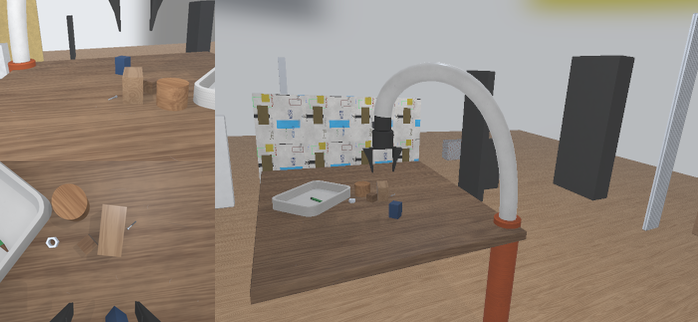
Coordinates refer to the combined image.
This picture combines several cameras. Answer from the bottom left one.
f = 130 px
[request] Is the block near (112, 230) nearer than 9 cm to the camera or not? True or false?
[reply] False
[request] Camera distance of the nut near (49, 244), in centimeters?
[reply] 24.7 cm
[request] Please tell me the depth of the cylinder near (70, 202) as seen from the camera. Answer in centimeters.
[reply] 20.7 cm
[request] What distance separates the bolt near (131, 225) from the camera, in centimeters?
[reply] 25.3 cm
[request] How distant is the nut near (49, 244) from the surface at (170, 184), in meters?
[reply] 0.259 m
